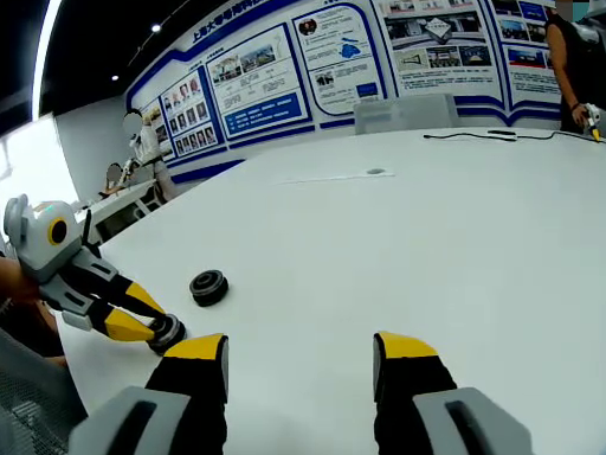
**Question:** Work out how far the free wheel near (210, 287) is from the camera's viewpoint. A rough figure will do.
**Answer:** 24 centimeters.

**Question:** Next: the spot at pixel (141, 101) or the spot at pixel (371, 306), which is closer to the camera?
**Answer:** The spot at pixel (371, 306).

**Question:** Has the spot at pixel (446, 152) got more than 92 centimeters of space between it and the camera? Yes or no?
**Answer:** No.

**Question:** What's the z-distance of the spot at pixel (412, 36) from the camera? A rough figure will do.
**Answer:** 143 centimeters.

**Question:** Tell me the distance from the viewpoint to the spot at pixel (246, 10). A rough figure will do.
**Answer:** 178 centimeters.

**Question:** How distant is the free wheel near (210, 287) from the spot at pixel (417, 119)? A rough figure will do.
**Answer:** 103 centimeters.

